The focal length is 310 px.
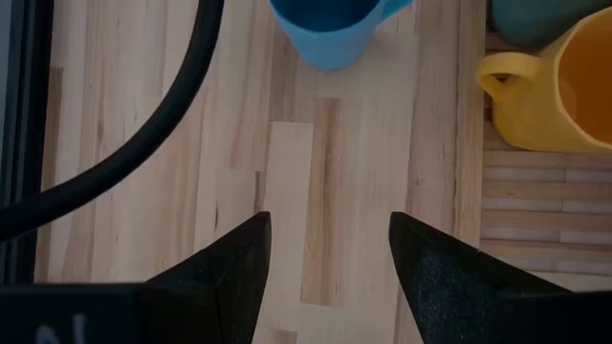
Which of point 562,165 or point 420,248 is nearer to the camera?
point 420,248

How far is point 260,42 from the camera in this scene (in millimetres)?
306

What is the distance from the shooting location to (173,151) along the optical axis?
0.32m

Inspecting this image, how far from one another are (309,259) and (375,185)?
0.10 meters

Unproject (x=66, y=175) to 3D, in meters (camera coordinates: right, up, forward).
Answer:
(-0.262, 0.000, 0.331)

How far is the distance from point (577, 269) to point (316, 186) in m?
0.24

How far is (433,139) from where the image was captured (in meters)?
0.29

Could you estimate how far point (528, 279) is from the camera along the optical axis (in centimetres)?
6.2

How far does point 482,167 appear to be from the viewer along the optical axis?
273mm

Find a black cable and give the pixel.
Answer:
[143,143]

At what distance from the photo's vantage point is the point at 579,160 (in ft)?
0.89

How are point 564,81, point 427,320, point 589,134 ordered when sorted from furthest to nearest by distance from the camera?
point 564,81
point 589,134
point 427,320

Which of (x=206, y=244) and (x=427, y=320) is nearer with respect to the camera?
(x=427, y=320)

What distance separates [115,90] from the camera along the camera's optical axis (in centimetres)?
32.4

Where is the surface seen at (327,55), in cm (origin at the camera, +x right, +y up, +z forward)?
(1.6, 9.6, 25.0)

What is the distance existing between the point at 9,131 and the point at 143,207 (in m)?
0.16

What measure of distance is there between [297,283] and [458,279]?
0.825 feet

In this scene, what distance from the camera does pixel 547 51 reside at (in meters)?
0.20

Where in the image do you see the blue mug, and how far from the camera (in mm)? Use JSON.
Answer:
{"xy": [325, 33], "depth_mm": 204}
